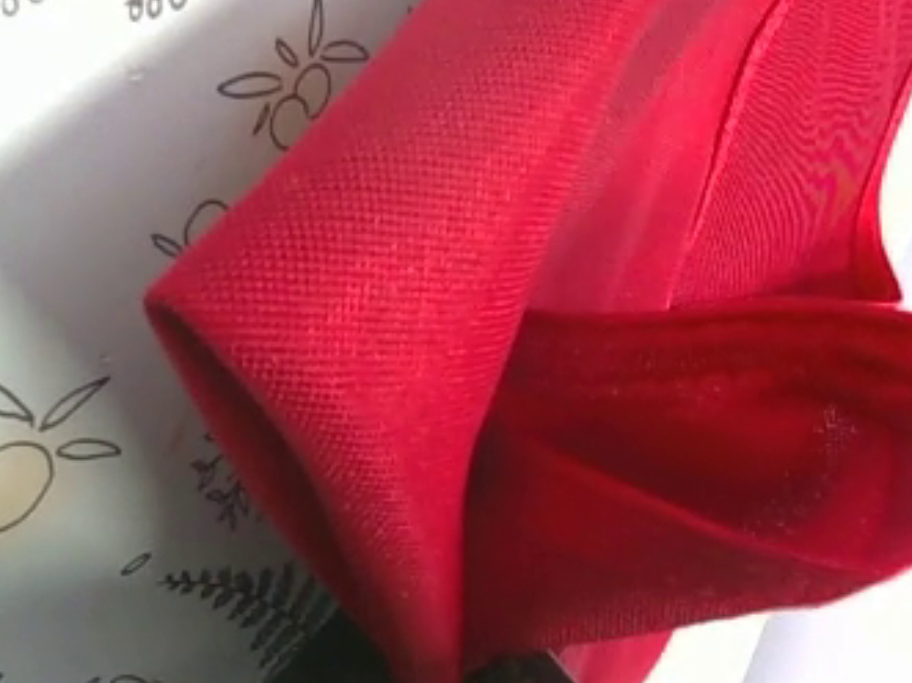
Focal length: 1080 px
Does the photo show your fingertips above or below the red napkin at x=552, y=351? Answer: In the photo, the fingertips are below the red napkin at x=552, y=351.
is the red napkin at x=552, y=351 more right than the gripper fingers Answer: Yes
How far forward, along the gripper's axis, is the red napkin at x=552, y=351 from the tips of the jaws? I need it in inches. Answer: Close to 0.5 in.
